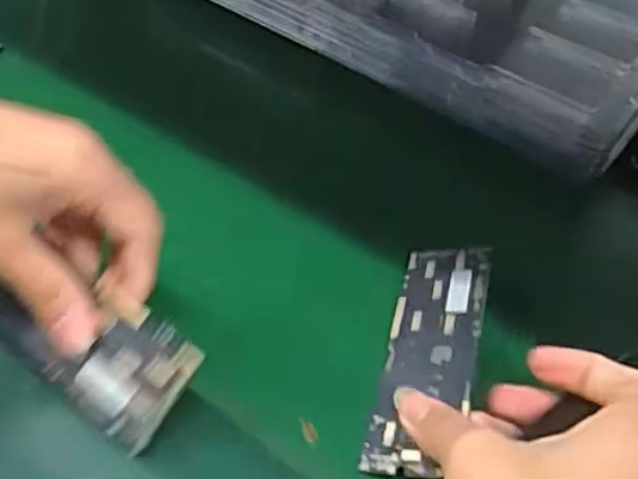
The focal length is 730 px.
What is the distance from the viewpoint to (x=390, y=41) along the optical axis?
19.77 inches

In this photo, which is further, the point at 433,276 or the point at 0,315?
the point at 433,276

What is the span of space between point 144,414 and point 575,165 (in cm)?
33.4

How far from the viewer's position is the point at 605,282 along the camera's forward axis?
1.745 ft

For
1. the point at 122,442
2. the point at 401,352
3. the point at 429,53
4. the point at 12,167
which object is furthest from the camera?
the point at 429,53

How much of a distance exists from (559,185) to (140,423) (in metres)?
0.338

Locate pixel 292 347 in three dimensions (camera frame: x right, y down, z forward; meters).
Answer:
(-0.014, 0.054, 0.383)

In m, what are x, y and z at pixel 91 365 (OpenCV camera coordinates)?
(-0.097, 0.053, 0.311)

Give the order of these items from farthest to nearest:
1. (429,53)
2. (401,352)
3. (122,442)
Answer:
(429,53), (401,352), (122,442)

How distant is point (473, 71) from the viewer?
1.591 ft

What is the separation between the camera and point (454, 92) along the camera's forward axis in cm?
50.1

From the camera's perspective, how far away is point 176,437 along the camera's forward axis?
12.58 inches

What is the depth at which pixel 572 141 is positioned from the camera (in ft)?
1.607

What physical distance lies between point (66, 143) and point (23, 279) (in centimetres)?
5.8

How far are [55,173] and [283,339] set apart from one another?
0.504 feet

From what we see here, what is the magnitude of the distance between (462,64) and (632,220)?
0.152 metres

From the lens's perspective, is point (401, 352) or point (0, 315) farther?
point (401, 352)

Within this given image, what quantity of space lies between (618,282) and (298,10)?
0.293m

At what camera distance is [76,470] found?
304 mm

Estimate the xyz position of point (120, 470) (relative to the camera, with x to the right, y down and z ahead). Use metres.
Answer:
(-0.082, 0.093, 0.305)

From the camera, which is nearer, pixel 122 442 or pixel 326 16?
pixel 122 442

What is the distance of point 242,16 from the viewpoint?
565 mm

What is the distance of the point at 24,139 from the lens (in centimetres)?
28.2
